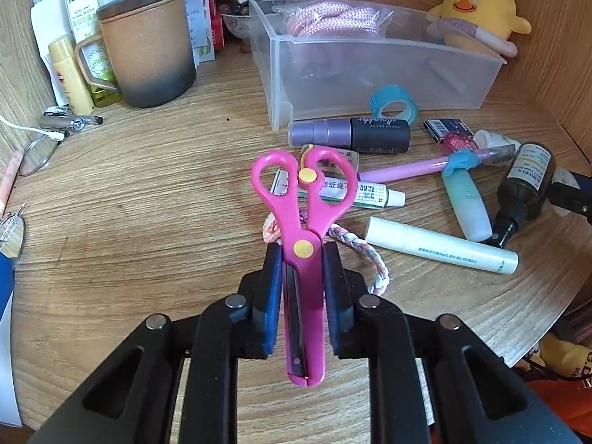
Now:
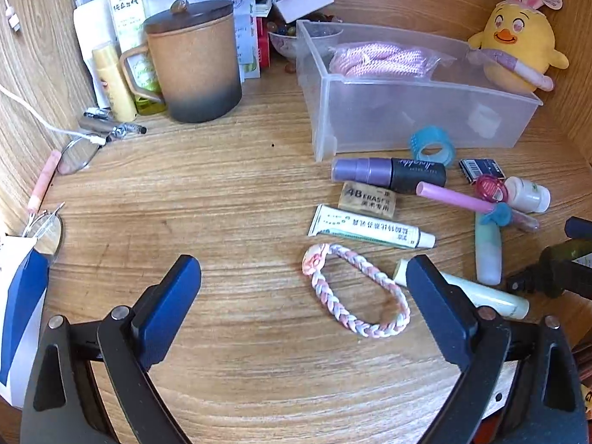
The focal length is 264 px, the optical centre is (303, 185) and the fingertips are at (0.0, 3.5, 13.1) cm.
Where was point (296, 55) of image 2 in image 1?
[250, 34]
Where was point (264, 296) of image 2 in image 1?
[225, 271]
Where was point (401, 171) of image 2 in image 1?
[361, 129]
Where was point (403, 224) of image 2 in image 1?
[368, 182]
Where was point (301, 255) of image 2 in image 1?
[261, 224]
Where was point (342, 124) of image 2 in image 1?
[297, 88]
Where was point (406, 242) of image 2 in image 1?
[374, 200]
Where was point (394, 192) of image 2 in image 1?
[357, 153]
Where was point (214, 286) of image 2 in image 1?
[172, 266]
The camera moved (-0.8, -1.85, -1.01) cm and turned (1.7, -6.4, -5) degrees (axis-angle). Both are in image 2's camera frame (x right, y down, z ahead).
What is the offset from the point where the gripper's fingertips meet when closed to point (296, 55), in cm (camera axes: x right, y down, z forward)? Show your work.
Match in image 1: (250, 34)
Lens distortion: too large to triangulate
Depth: about 29.6 cm
Right of the camera: about -0.9 cm
Down from the camera: about -16.0 cm
Offset = (right, down, depth) - fingertips = (-0.9, -16.0, 29.6) - (0.0, 3.5, 13.1) = (-0.9, -19.5, 16.5) cm
Would closing now pinch that exact spot? no
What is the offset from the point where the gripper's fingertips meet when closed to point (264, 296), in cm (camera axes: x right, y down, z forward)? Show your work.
Match in image 1: (225, 271)
Lens distortion: too large to triangulate
Depth: about 14.4 cm
Right of the camera: about -2.3 cm
Down from the camera: about 6.5 cm
Offset = (right, down, depth) - fingertips = (-2.3, 6.5, 14.4) - (0.0, 3.5, 13.1) = (-2.3, 3.0, 1.3) cm
Would closing now pinch that exact spot? no
